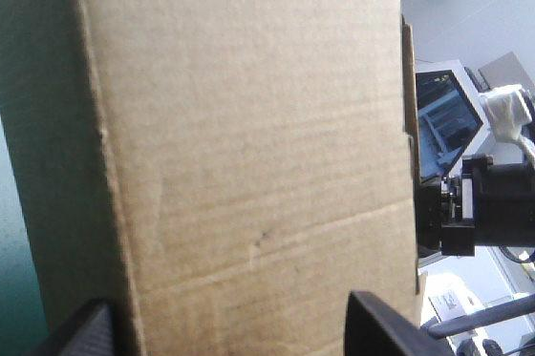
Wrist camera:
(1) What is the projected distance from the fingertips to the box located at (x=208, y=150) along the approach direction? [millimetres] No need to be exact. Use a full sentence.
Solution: For the fingertips to be even with the box, the arm must advance 15 mm.
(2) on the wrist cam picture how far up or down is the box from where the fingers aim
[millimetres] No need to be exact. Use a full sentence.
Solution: To line the gripper up with the box in its own frame, it must move 43 mm up.
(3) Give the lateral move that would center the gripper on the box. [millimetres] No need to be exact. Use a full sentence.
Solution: The side offset from the fingertips to the box works out to 6 mm to the left.
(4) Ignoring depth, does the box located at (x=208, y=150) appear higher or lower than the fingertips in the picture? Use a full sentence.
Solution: The box located at (x=208, y=150) is higher in the picture.
